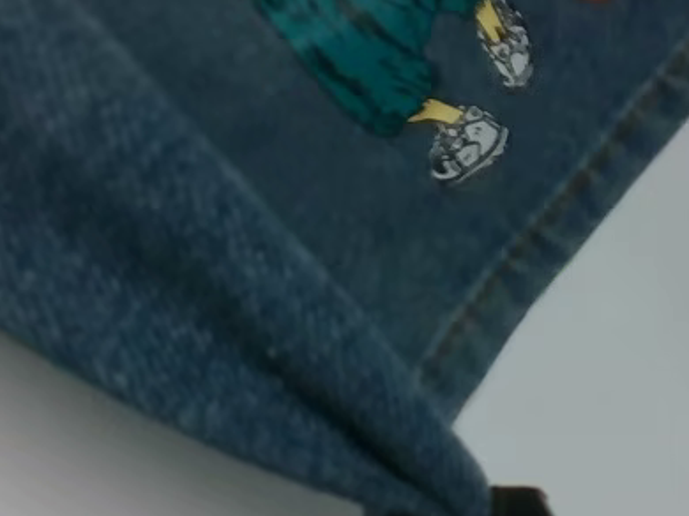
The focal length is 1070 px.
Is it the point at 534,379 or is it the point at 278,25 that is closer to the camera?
the point at 278,25

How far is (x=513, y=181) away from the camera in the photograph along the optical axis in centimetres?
31.1

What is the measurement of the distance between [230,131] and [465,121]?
0.068m

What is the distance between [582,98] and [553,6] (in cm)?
2.8

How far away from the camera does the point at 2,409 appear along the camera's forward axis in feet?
0.940

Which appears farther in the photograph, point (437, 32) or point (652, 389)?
point (652, 389)

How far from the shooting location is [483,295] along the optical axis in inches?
12.39

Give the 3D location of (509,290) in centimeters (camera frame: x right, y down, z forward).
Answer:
(4.9, 1.0, 31.8)

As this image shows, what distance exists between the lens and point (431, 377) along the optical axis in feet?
1.024

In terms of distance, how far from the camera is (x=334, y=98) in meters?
0.290

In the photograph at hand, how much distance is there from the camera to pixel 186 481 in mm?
304

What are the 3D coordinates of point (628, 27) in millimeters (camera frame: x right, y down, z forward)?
(83, -68, 314)

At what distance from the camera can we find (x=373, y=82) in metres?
0.293

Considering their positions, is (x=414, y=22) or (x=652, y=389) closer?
(x=414, y=22)

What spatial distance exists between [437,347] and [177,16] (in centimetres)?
11.5

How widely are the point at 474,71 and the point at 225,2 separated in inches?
2.79

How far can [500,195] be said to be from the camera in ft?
1.019

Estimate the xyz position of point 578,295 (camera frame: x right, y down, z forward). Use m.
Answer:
(0.073, 0.012, 0.333)

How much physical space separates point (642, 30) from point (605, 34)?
0.040 feet

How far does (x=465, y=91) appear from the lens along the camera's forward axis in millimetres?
301

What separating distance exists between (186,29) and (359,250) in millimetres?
73
